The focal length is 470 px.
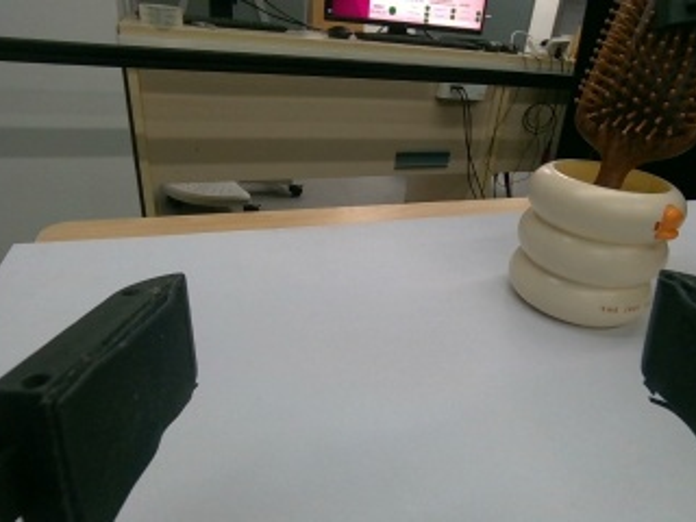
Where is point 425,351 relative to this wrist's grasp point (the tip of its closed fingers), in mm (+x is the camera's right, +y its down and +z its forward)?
(34, 49, 179)

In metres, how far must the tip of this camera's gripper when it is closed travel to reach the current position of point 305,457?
0.136

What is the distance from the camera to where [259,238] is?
421 millimetres

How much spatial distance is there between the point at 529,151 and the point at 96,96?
4.615ft

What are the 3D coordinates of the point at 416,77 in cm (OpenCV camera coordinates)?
(17.3, -46.1, 117.6)

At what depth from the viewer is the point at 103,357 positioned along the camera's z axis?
66 mm

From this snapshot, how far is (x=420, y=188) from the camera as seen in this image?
1.866 meters

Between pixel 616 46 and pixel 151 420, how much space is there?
0.360m

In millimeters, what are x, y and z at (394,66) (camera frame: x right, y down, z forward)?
(115, -476, 1149)

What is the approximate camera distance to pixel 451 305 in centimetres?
34.4

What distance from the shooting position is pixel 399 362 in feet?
0.926

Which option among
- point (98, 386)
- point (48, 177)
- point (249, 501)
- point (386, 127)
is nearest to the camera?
point (98, 386)

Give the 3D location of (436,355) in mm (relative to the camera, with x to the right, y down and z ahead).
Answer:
(54, 58, 288)

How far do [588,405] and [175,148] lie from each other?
52.79 inches

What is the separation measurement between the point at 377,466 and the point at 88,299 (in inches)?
8.79

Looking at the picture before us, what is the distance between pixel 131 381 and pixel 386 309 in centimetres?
26.7

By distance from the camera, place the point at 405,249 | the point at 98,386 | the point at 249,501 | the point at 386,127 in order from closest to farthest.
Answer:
1. the point at 98,386
2. the point at 249,501
3. the point at 405,249
4. the point at 386,127

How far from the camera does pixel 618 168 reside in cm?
32.3

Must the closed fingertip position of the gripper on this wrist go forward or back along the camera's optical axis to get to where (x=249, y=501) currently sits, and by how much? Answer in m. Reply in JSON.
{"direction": "forward", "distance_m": 0.083}

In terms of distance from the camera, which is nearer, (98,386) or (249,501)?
(98,386)

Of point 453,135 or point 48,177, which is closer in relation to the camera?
point 48,177

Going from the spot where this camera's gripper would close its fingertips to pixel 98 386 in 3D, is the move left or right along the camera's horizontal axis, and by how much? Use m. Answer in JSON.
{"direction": "left", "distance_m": 0.048}

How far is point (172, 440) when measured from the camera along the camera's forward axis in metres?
0.221

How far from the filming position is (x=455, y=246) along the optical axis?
43.5cm

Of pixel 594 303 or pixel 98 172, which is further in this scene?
pixel 98 172

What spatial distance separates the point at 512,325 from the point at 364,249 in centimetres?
14.8

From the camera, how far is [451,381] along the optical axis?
10.58 inches
